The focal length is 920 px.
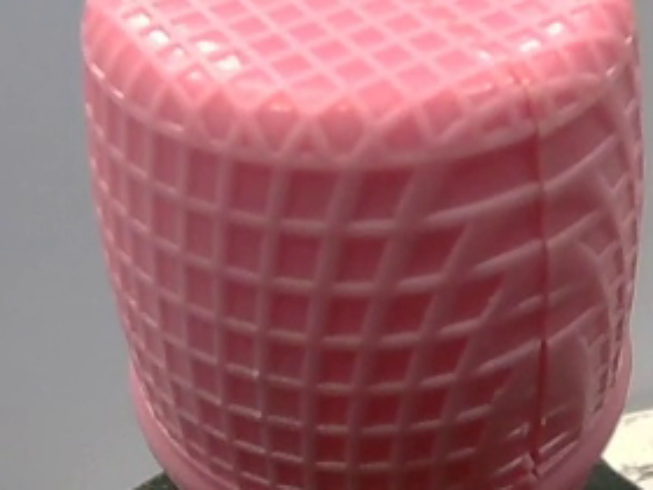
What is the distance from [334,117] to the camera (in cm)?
5.2

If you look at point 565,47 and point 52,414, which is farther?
point 52,414

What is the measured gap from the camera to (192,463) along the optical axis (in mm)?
73

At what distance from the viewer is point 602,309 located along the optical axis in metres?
0.064

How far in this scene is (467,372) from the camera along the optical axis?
0.060m

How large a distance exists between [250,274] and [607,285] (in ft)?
0.083

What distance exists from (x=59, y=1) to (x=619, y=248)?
2.132ft

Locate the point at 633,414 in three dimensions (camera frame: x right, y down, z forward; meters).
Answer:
(0.280, 0.154, 0.801)

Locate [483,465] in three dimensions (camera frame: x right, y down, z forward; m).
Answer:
(0.012, 0.016, 0.066)

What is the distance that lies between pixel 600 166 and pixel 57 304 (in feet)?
2.360

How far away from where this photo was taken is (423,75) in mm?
52

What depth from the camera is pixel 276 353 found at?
2.35 inches

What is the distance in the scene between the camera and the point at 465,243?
5.5 centimetres

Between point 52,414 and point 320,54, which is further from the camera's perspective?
point 52,414

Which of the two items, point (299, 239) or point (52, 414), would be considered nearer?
point (299, 239)

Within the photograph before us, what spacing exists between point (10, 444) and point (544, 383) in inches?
30.86

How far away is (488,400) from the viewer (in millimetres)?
62

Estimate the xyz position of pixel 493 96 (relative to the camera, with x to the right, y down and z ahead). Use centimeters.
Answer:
(1.0, -0.8, 5.2)

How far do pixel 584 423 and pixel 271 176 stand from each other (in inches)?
1.33

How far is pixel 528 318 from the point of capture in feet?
0.195
